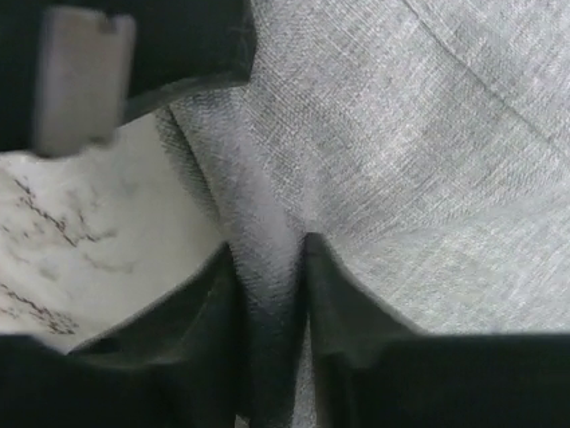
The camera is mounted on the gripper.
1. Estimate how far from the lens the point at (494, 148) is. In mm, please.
159 millimetres
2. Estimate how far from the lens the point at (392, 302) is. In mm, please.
170 millimetres
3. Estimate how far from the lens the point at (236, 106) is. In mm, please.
140 millimetres
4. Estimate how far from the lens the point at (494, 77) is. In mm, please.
152 millimetres
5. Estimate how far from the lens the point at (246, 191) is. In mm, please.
143 millimetres
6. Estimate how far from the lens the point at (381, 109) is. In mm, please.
149 millimetres
